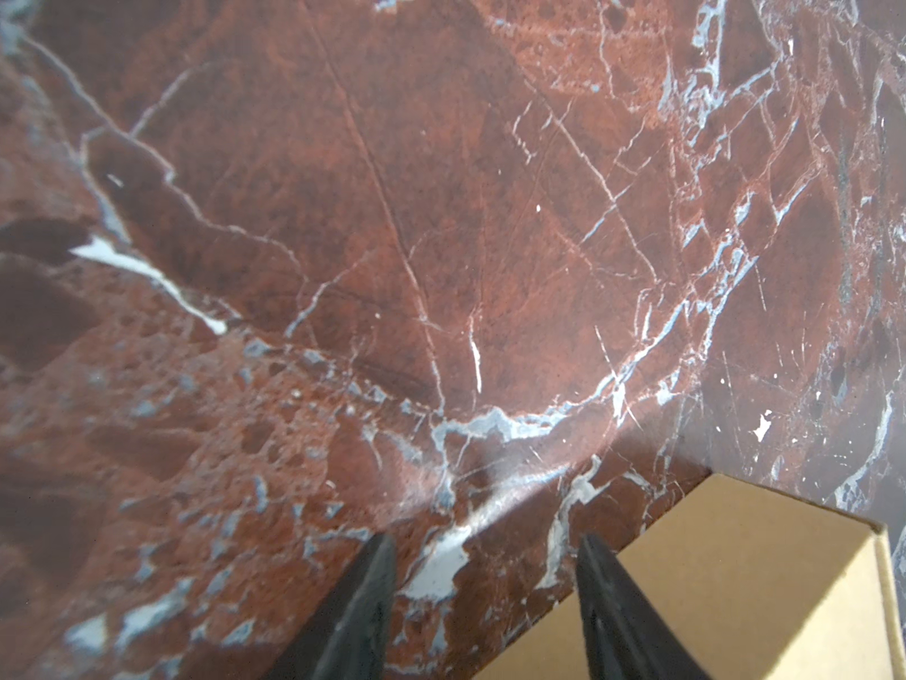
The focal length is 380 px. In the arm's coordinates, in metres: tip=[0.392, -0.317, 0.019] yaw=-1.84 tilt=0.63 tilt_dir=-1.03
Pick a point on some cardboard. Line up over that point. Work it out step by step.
Cardboard: pixel (764, 574)
Spot straight below the gripper: (458, 532)
Gap right in the picture ~ 0.076 m
Gap up in the picture ~ -0.012 m
Picture right, in the arm's axes = (cos(yaw), sin(yaw)) = (cos(-1.84), sin(-1.84)) = (-0.266, -0.964)
Picture up, in the arm's axes = (-sin(yaw), cos(yaw)) = (0.964, -0.266)
Move = gap right * picture right + gap up * picture up = 0.076 * (-0.266, -0.964) + (-0.012) * (0.964, -0.266) = (-0.032, -0.070) m
Goal = tip + move = (0.392, -0.317) + (-0.032, -0.070) = (0.360, -0.387) m
Distance to move = sqrt((-0.032)**2 + (-0.070)**2) = 0.077 m
Lined up already (within 0.02 m)? 0.077 >= 0.02, so no
